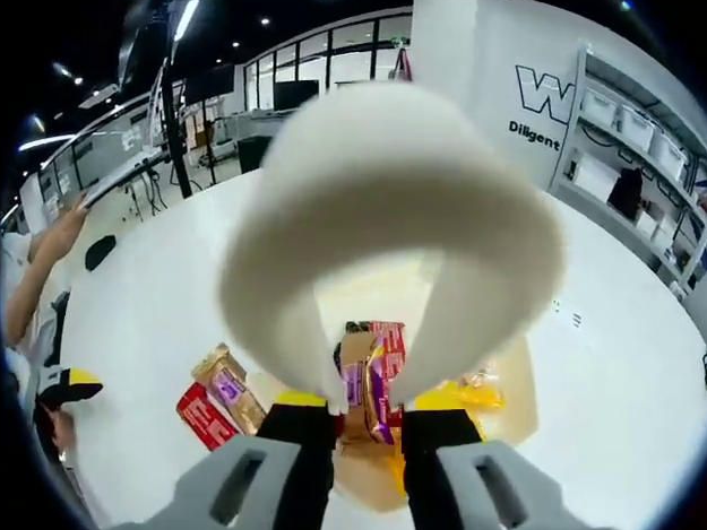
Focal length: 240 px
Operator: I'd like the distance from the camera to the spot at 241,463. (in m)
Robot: It's 0.041 meters away.
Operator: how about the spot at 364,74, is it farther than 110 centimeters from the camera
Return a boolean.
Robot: true
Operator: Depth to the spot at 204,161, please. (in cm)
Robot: That's 315.0 centimeters.
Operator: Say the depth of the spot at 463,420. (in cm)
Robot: The spot at 463,420 sits about 6.6 centimeters away.
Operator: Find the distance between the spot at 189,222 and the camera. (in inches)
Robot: The camera is 14.3 inches from the spot at 189,222.
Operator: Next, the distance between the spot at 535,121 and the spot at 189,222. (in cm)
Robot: Close to 254.4 centimeters.
